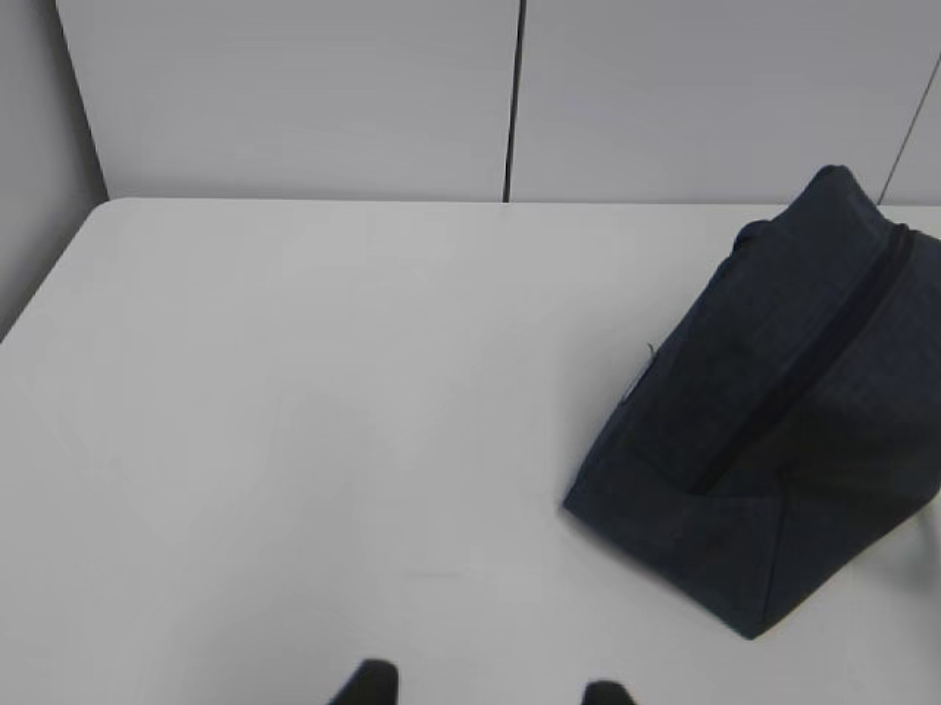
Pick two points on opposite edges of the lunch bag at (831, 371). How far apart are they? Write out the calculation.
Physical span: about 22.5 cm
Endpoints: (678, 588), (928, 235)
Apparent span = sqrt((928 - 678)^2 + (588 - 235)^2) = 433 px
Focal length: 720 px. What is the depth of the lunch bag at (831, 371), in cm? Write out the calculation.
Depth = focal length * physical span / apparent span = 720 * 22.5 / 433 = 37.4 cm
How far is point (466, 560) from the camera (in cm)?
43.1
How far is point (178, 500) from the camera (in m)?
0.457
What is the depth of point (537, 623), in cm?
40.1
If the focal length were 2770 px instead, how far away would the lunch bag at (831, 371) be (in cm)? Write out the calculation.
Depth = focal length * physical span / apparent span = 2770 * 22.5 / 433 = 143.9 cm
